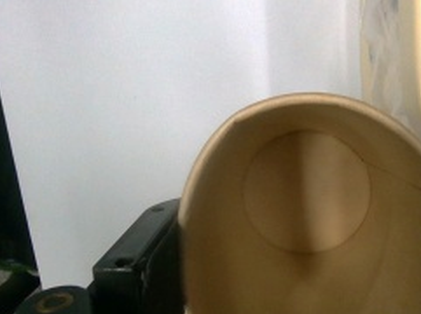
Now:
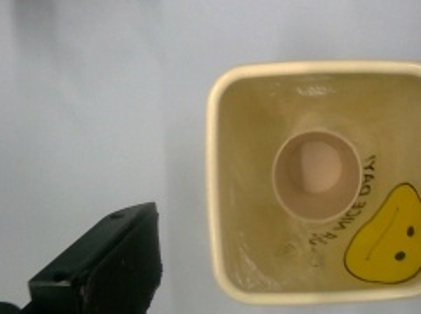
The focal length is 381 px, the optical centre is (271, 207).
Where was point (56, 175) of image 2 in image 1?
[115, 25]
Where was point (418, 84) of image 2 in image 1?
out of view
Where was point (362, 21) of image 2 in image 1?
out of view
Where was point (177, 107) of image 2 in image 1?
out of view
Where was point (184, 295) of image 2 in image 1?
hidden
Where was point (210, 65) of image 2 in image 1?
out of view
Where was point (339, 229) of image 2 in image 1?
out of view
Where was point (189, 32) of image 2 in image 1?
out of view
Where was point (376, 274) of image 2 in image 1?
out of view
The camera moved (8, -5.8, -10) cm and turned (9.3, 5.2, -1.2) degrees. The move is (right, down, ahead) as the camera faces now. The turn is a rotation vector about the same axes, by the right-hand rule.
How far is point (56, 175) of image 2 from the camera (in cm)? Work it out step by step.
Match in image 1: (115, 25)
Lens distortion: small
Corrected for the turn = (115, 25) rotated by (-9.3, -5.2, 1.2) degrees = (88, 87)
Shift in y = 87 - 175 = -88 px
Pixels from centre = 87 - 207 = -120 px
Depth = (focal length * move down - pixels from centre * move ahead) / shift = (381 * (-5.8) - (-120) * (-10)) / (-88) = (-2209.8 - 1200) / (-88) = -3409.8 / (-88) = 38.7 cm
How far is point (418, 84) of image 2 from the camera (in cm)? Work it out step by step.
Match in image 1: out of view, so can't triangulate
Depth by eye ≈ 25.2 cm
